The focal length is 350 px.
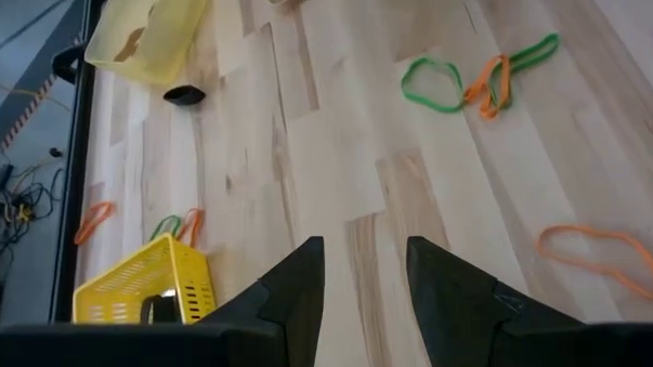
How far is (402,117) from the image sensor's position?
0.33 metres

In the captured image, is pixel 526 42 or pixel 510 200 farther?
pixel 526 42

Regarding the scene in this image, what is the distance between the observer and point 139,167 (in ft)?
1.61

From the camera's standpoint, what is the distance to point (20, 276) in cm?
214.4

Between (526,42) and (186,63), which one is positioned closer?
(526,42)

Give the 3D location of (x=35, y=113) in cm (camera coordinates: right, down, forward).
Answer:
(-217.8, -52.6, 265.3)

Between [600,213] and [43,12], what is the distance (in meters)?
4.18

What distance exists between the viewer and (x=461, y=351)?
2.73 inches

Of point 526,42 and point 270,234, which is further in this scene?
point 270,234

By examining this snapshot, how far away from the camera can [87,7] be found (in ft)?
2.19

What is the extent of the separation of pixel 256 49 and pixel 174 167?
0.18 meters

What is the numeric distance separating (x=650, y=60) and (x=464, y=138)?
13.8 cm

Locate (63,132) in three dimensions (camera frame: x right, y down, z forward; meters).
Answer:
(-1.770, -0.342, 2.381)

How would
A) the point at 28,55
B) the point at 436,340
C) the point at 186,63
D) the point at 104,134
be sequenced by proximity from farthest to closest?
the point at 28,55, the point at 104,134, the point at 186,63, the point at 436,340

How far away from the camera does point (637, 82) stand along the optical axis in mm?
249

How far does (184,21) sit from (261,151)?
257mm

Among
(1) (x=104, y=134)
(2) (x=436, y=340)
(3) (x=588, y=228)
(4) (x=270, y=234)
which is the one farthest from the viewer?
(1) (x=104, y=134)

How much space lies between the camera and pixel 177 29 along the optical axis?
0.50m

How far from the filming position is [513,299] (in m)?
0.07

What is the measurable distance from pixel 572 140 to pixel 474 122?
0.07 metres

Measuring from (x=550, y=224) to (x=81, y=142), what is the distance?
645mm

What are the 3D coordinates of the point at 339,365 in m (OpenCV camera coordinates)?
(0.011, 0.152, 0.290)

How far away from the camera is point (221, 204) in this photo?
0.40m
